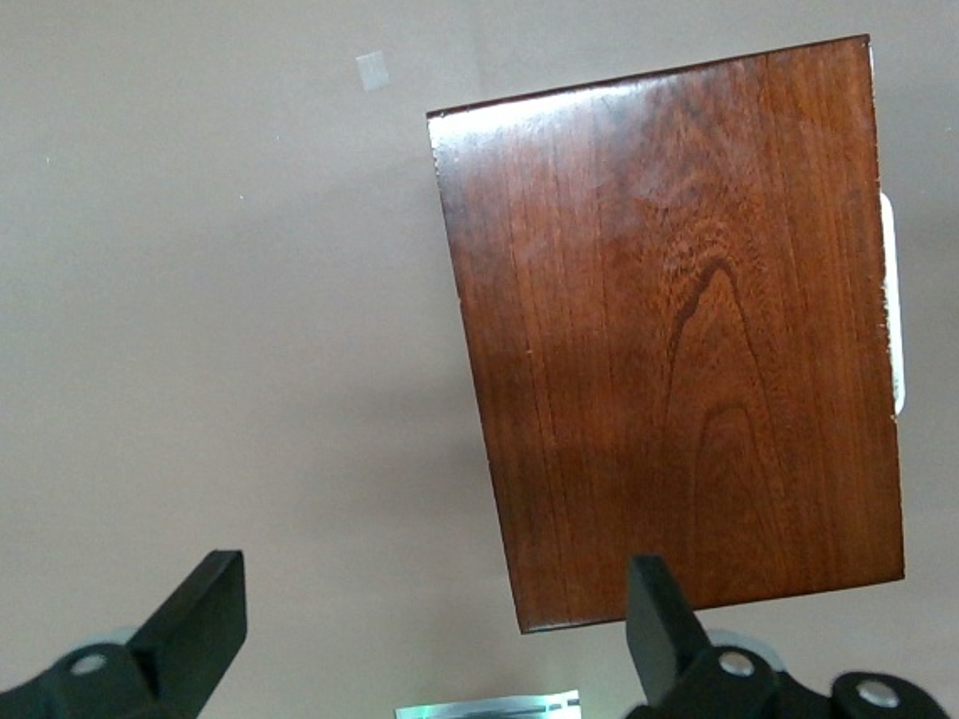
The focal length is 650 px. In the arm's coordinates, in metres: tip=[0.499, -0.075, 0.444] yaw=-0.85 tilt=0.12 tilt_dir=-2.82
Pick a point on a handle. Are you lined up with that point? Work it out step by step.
Handle: at (890, 306)
Where the gripper would land: (480, 345)
Error right in the image ≈ 0.249 m
Error up in the image ≈ 0.020 m
Image right, in the arm's axes = (cos(yaw), sin(yaw)) = (cos(-0.85), sin(-0.85)) = (0.660, -0.751)
Image up, in the arm's axes = (-sin(yaw), cos(yaw)) = (0.751, 0.660)
Move = error right * image right + error up * image up = 0.249 * (0.660, -0.751) + 0.020 * (0.751, 0.660) = (0.179, -0.174) m
Goal = tip + move = (0.499, -0.075) + (0.179, -0.174) = (0.678, -0.249) m
Length of the move = sqrt(0.179^2 + (-0.174)^2) = 0.250 m
Lined up (within 0.02 m)? 0.250 >= 0.02, so no
